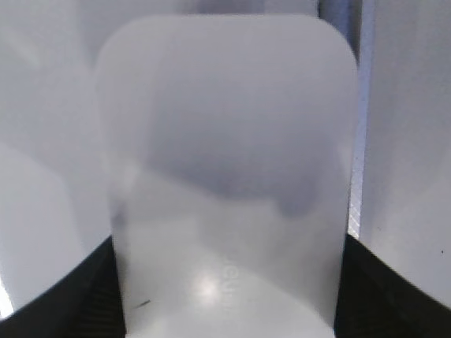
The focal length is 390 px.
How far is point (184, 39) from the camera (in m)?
0.094
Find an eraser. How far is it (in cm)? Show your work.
Location: (228, 182)
Endpoints: (109, 196), (348, 196)
Apparent size = 348 - 109 = 239 px
Real size: about 6.4 cm
Distance from the camera = focal length * real size / apparent size = 390 * 6.4 / 239 = 10.4 cm
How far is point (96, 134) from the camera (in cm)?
15.6
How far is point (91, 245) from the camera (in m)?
0.175
